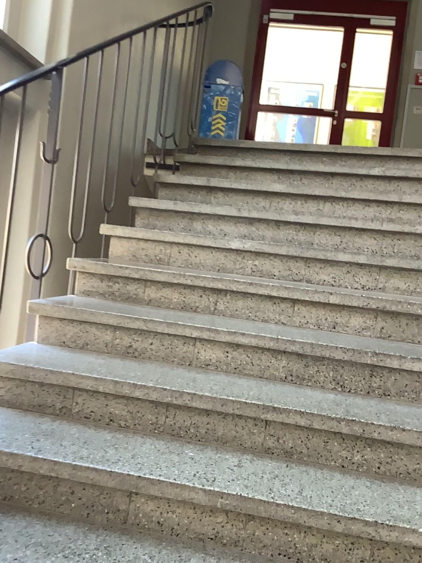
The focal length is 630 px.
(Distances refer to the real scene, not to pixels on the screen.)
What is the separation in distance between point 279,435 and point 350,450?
207mm

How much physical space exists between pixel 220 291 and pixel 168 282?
221mm

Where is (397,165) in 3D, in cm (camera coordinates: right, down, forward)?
(106, -66, 357)

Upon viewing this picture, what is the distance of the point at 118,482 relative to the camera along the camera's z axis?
1623mm

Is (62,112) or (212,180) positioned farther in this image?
(212,180)

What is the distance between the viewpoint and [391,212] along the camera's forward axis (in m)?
3.08

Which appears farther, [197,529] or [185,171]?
[185,171]

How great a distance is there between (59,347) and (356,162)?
2054 mm

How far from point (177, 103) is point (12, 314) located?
1.94 m

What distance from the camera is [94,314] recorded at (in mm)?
2279

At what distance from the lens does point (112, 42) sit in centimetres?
289

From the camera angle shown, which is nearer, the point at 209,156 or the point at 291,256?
the point at 291,256

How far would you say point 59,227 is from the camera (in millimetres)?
2713

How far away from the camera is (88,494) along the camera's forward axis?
5.41 feet

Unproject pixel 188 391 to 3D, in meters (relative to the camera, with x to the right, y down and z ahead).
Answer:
(-0.07, 0.34, 1.94)

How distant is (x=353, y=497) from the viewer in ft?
5.33

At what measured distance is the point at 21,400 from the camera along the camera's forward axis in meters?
2.02

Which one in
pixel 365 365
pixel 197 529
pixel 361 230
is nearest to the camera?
pixel 197 529

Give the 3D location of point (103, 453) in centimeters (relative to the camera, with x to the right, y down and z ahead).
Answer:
(-30, 48, 174)

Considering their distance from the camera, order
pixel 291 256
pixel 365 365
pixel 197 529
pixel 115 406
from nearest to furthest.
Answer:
pixel 197 529, pixel 115 406, pixel 365 365, pixel 291 256

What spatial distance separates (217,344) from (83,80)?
5.73ft

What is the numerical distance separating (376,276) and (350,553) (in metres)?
1.31

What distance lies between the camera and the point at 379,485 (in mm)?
1717
